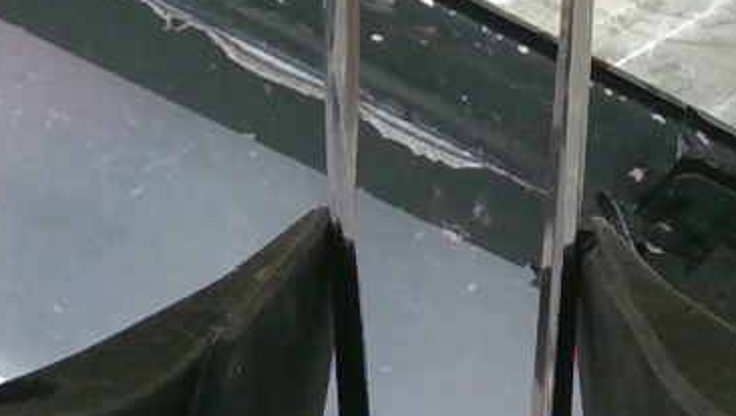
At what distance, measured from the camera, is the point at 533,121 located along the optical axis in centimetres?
34.8

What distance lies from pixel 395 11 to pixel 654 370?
272 millimetres

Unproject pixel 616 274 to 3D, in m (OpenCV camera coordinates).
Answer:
(0.031, 0.008, 0.108)

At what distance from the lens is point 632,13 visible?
29.9 cm

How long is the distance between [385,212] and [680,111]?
5.94 inches

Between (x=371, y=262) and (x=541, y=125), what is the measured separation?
0.13 m

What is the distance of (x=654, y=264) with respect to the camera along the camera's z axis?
0.37 meters

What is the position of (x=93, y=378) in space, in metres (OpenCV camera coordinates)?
(-0.024, 0.015, 0.082)

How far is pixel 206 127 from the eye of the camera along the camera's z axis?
1.376 feet

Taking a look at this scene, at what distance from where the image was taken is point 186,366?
3.33 inches

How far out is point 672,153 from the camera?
1.093 feet

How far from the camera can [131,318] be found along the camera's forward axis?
22.66 inches

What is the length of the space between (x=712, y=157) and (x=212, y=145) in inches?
9.08

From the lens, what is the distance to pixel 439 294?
0.45 metres

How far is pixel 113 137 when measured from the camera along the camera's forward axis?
44.9cm

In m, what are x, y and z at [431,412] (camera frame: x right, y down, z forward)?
(0.040, 0.120, 0.532)
